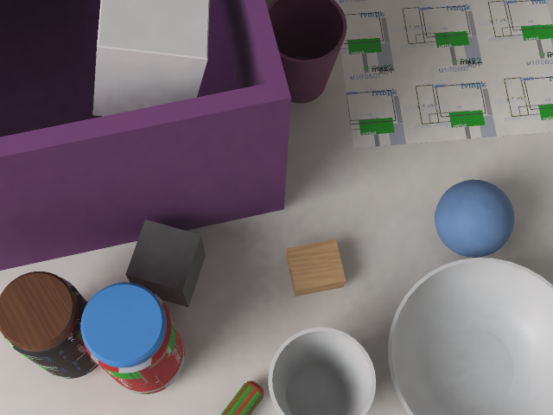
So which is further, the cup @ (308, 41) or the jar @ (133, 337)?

the cup

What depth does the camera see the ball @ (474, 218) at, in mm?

approx. 706 mm

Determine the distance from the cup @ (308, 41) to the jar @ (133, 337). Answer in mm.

approx. 343 mm

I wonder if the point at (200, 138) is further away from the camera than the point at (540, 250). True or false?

false

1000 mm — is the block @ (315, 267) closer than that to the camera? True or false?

true

